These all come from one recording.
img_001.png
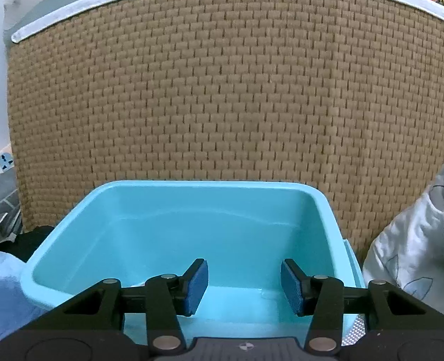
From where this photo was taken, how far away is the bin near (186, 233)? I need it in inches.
In camera coordinates, the bin near (186, 233) has a depth of 11.9 inches.
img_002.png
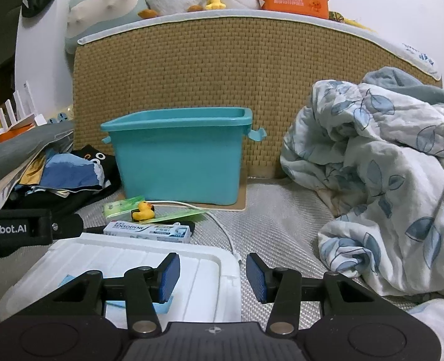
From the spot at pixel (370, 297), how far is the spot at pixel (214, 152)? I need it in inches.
From the spot at pixel (370, 297) to the spot at pixel (214, 152) it is 12.6 inches.
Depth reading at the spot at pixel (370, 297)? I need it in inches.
The spot at pixel (370, 297) appears at a camera distance of 2.4 inches.
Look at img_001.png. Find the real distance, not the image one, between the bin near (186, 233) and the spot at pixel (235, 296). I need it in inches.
The bin near (186, 233) and the spot at pixel (235, 296) are 4.0 inches apart.
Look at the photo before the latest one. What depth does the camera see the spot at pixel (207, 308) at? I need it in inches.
The depth of the spot at pixel (207, 308) is 11.8 inches.
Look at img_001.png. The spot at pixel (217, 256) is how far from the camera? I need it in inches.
The spot at pixel (217, 256) is at a depth of 12.1 inches.
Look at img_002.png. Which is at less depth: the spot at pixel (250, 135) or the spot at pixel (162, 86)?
The spot at pixel (250, 135) and the spot at pixel (162, 86) differ in depth, and the closer of them is the spot at pixel (250, 135).
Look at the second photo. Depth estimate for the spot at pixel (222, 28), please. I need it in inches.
The picture puts the spot at pixel (222, 28) at a depth of 19.4 inches.
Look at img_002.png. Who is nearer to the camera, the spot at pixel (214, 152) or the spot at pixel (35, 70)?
Of the two, the spot at pixel (214, 152) and the spot at pixel (35, 70), the one nearest the camera is the spot at pixel (214, 152).
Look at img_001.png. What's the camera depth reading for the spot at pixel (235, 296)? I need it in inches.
From the lens, the spot at pixel (235, 296) is about 12.3 inches away.
